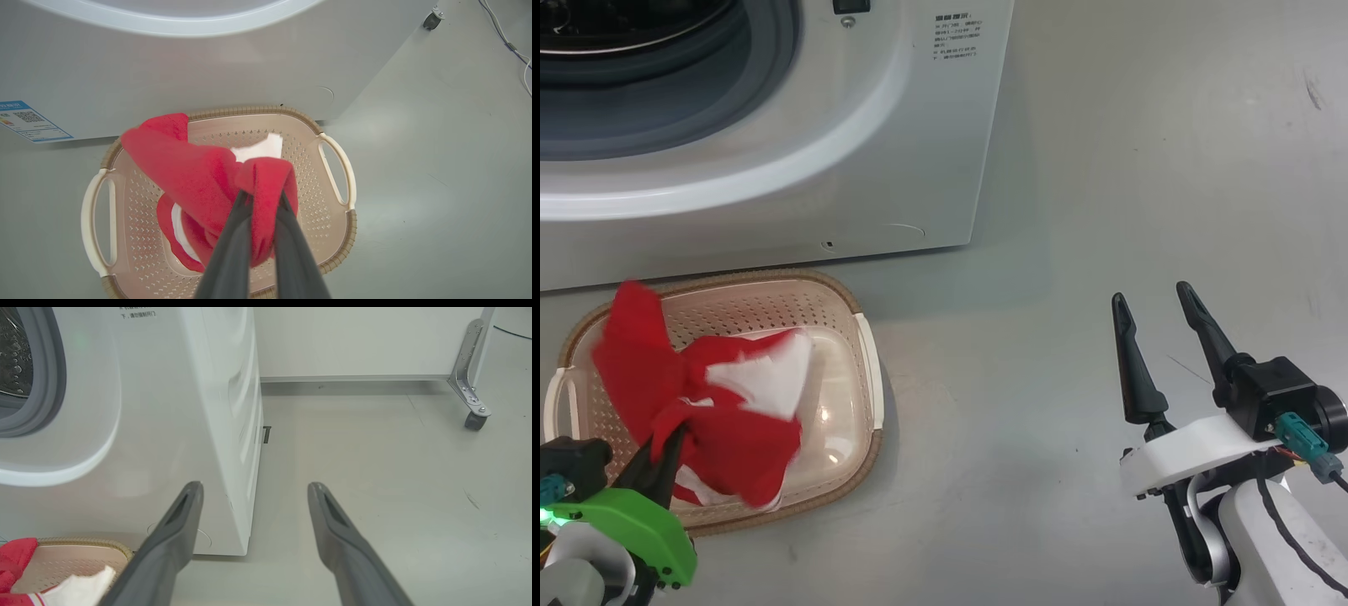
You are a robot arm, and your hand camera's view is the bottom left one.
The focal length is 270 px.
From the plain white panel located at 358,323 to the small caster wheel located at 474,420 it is 38.7cm.
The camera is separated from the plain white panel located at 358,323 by 73.8cm.
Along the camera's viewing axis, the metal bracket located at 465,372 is 78.7cm out.
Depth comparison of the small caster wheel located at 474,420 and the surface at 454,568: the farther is the small caster wheel located at 474,420.
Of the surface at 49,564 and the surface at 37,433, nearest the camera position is the surface at 37,433.
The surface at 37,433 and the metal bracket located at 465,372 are 98.8cm apart.
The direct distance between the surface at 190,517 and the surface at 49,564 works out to 47.7cm.
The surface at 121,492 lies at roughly 34.9cm from the camera.
